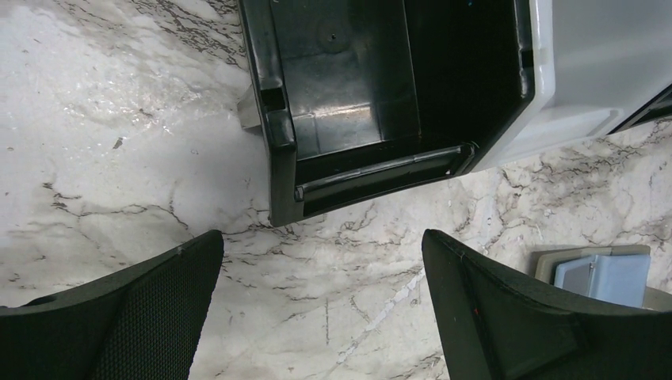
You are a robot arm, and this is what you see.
### the depth at the spot at pixel (411, 58) in cm? Number only.
20.8

### depth of the spot at pixel (337, 256)
Use cm. Number only.
21.7

### Which sits closer to the camera, the spot at pixel (117, 54) or the spot at pixel (299, 343), in this frame?
spot at pixel (117, 54)

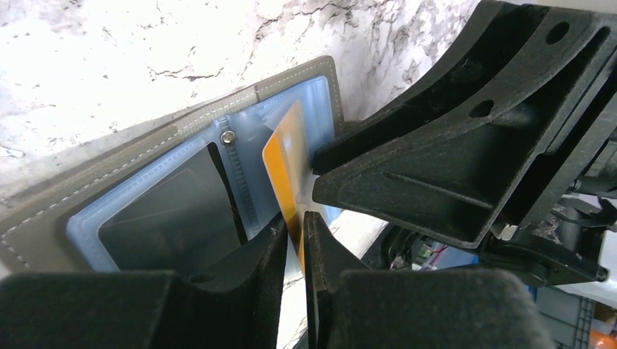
### the depth at the spot at pixel (291, 121) in cm? Number only.
14.8

### depth of the spot at pixel (491, 26)
Use cm. Number only.
14.6

### Which sits closer to the camera, the spot at pixel (118, 217) or the spot at pixel (473, 162), in this frame?
spot at pixel (118, 217)

